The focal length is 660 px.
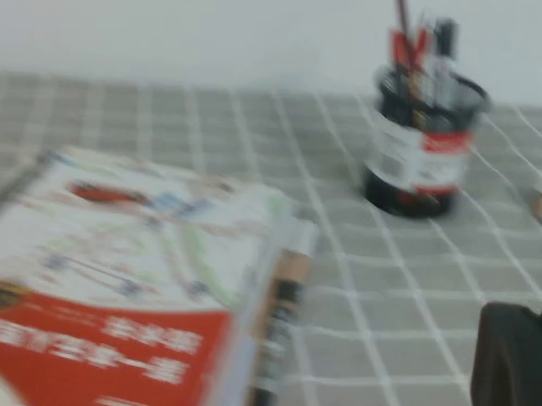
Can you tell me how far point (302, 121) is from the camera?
71.8cm

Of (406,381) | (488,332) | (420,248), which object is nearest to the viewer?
(488,332)

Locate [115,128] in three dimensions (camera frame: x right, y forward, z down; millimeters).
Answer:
(-153, 655, -74)

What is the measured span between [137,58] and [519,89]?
0.453 m

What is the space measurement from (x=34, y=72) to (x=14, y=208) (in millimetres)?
326

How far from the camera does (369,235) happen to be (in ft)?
1.764

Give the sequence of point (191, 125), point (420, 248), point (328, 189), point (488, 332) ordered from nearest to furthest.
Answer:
point (488, 332), point (420, 248), point (328, 189), point (191, 125)

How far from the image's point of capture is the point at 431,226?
55.9cm

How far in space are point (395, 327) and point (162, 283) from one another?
159mm

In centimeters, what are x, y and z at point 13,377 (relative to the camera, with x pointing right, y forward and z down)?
(-12.8, 33.1, 8.7)

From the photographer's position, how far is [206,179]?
0.518 m

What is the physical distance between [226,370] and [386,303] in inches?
5.73

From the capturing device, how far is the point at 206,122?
2.260 feet

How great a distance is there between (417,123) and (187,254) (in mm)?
220

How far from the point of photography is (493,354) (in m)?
0.103

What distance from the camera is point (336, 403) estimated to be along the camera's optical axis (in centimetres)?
37.8

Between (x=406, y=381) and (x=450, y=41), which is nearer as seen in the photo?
(x=406, y=381)

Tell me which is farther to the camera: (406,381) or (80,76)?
(80,76)

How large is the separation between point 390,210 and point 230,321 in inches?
9.29

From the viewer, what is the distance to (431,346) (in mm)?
428

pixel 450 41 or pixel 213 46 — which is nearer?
pixel 450 41

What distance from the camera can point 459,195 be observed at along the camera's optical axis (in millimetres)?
610

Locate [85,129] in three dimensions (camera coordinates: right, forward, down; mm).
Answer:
(-180, 645, -71)
